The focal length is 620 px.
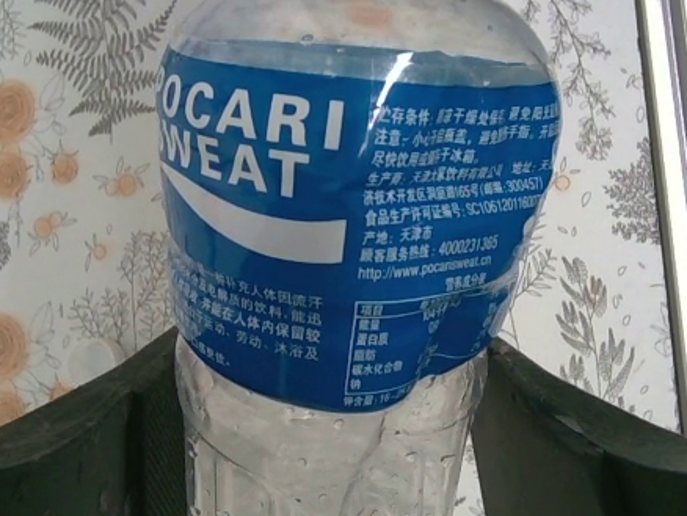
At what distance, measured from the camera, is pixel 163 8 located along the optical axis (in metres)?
0.37

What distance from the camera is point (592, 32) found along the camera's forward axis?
12.71 inches

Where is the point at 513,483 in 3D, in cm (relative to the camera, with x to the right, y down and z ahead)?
(2.9, 3.8, 10.4)

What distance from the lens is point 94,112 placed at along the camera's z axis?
370 millimetres

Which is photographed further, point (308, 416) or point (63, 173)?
point (63, 173)

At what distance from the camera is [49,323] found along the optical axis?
0.36 m

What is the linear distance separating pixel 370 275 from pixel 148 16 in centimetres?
34.8

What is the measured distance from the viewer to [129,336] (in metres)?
0.35

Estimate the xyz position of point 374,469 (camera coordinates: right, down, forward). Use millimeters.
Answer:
(5, 35, 102)

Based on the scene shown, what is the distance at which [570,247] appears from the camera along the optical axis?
1.038 ft

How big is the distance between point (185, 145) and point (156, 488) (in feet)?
0.20

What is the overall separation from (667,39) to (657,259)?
0.11m

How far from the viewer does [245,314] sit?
8.5cm

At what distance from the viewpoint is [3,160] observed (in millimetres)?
378

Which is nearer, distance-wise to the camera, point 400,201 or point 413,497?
point 400,201

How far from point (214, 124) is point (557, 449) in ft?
0.20

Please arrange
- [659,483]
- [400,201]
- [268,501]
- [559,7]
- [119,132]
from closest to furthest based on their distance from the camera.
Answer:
1. [659,483]
2. [400,201]
3. [268,501]
4. [559,7]
5. [119,132]

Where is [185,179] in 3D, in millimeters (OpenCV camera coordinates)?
(-21, -11, 83)

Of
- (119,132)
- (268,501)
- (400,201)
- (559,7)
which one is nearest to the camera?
(400,201)

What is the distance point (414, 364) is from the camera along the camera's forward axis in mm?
89

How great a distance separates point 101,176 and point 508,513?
12.83 inches

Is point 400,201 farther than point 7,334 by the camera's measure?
No
